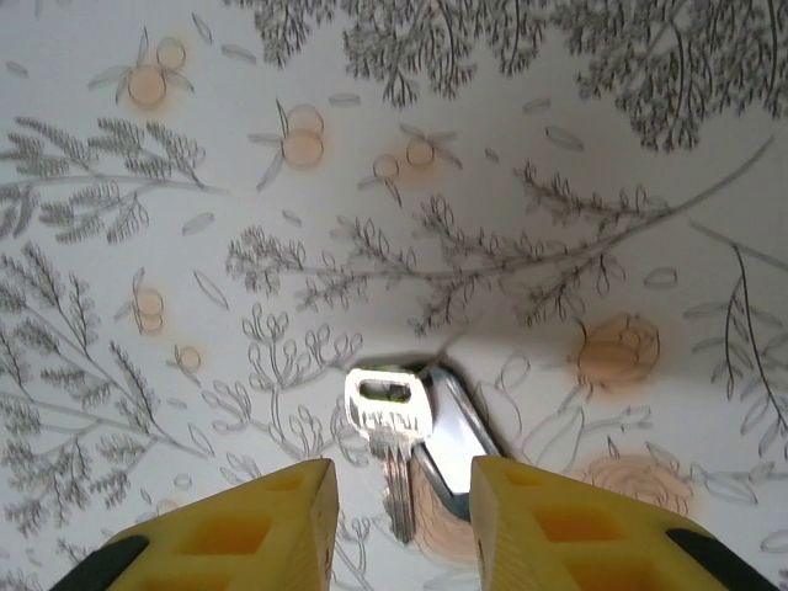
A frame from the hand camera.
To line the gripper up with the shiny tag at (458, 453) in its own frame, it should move 1.5 centimetres right and 2.0 centimetres down.
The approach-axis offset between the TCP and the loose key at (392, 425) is 3.4 centimetres.
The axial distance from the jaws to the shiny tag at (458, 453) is 2.8 centimetres.
